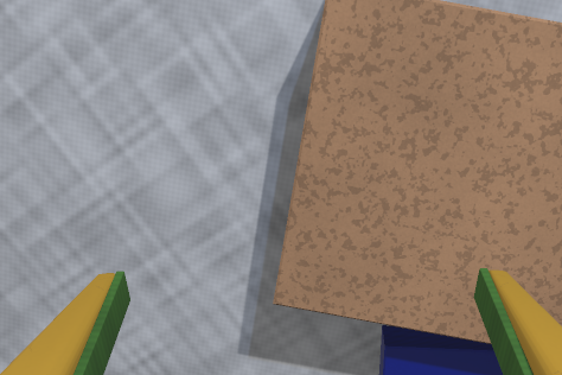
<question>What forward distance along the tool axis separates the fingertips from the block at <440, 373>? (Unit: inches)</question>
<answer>1.8 in</answer>
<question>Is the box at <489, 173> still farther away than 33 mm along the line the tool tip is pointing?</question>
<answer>yes</answer>
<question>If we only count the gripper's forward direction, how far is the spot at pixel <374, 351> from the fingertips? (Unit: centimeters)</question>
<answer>6.2 cm</answer>
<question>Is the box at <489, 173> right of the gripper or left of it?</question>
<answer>right</answer>
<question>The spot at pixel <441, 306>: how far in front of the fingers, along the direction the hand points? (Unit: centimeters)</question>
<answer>3.7 cm</answer>
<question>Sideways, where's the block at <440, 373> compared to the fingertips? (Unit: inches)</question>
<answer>2.1 in to the right</answer>
